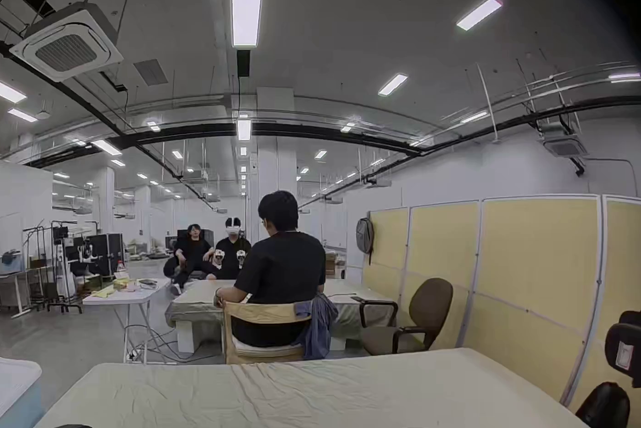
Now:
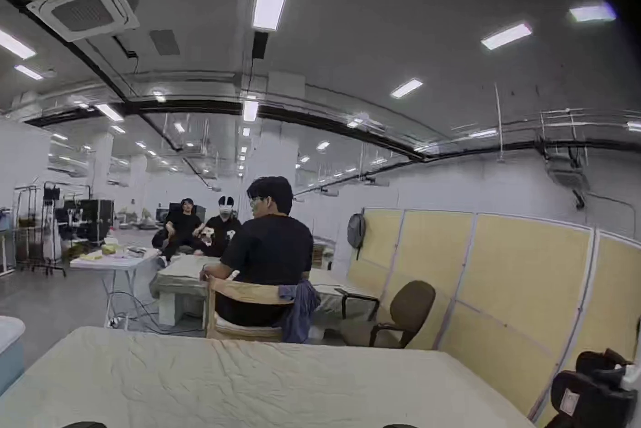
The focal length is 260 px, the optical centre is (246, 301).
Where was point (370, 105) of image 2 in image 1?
[360, 108]
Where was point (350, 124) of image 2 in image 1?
[344, 129]
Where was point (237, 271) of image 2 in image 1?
[250, 294]
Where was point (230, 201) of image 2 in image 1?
[236, 222]
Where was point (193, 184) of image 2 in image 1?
[198, 209]
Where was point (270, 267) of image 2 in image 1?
[284, 285]
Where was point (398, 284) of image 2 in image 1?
[414, 284]
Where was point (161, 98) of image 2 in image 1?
[156, 128]
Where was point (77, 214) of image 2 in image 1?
[87, 250]
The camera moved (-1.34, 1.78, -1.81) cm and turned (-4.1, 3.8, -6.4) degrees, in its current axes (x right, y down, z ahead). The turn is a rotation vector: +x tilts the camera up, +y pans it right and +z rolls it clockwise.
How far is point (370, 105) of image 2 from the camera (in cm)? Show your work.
Same point in image 1: (360, 108)
Lens distortion: too large to triangulate
Depth by eye ≈ 537.8 cm
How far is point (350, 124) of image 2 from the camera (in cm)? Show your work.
Same point in image 1: (344, 129)
Lens distortion: too large to triangulate
Depth by eye ≈ 512.2 cm
